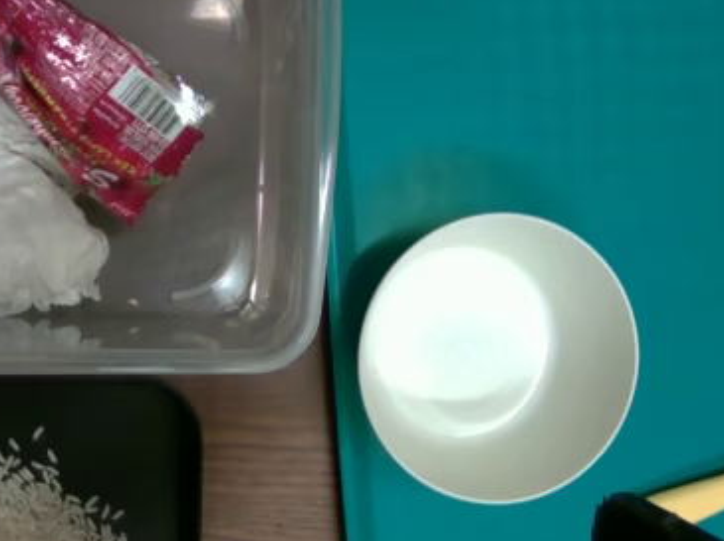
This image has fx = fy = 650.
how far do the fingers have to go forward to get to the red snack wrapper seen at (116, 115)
8 inches
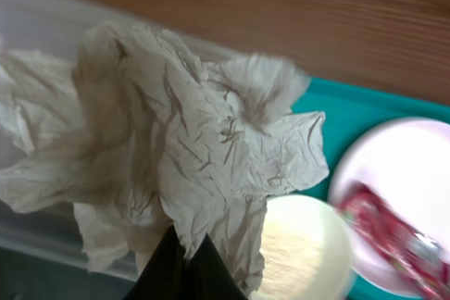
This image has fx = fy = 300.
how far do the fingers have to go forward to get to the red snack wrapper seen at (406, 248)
6 inches
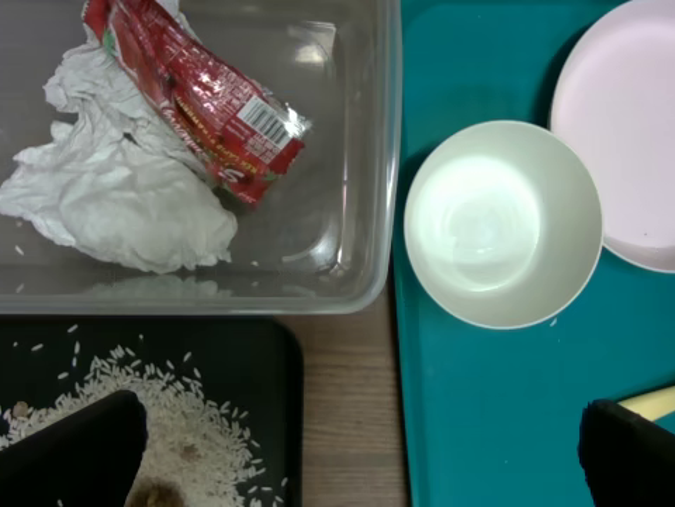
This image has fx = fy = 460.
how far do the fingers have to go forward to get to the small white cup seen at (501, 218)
8 inches
